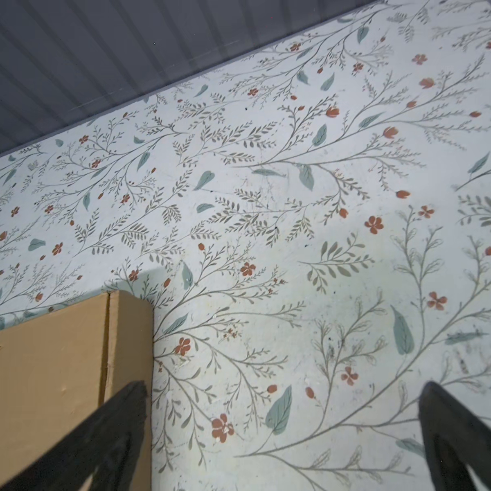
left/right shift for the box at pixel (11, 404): Left by 224 millimeters
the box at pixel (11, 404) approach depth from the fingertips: 88 millimeters
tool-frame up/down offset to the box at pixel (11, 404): Down by 132 millimeters
